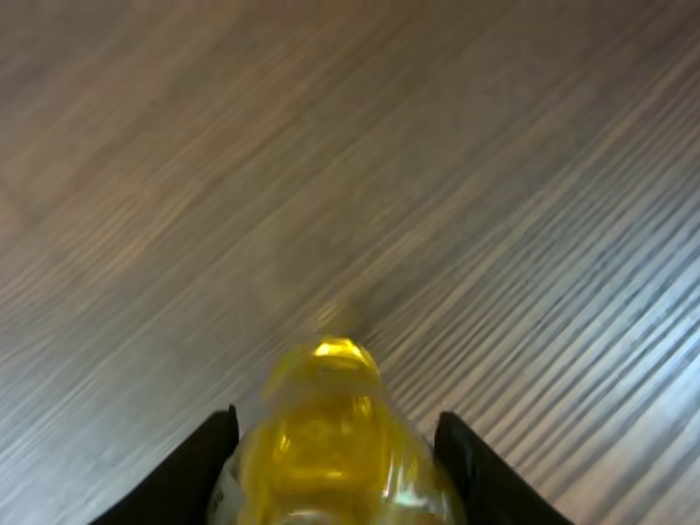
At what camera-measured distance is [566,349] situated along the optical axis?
0.761 ft

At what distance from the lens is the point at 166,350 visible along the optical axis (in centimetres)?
22.3

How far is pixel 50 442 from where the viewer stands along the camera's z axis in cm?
21.7

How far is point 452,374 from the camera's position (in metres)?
0.229

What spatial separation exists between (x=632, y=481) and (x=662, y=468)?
16 millimetres

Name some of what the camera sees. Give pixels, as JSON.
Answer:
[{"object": "bottle", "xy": [324, 425]}]

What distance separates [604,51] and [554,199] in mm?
83

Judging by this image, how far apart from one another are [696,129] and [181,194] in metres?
0.262

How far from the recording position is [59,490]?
8.51 inches

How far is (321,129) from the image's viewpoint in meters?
0.235

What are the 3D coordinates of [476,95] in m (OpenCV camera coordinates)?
(0.064, -0.084, 0.240)

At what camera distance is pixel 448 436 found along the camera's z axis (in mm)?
84

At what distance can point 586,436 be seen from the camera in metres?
0.229

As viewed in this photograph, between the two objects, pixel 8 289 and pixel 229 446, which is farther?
pixel 8 289

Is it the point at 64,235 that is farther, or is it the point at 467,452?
the point at 64,235

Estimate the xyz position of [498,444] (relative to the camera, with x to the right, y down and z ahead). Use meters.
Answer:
(0.071, 0.087, 0.227)

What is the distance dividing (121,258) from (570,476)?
0.787 ft

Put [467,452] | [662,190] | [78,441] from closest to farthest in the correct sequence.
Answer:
[467,452]
[78,441]
[662,190]
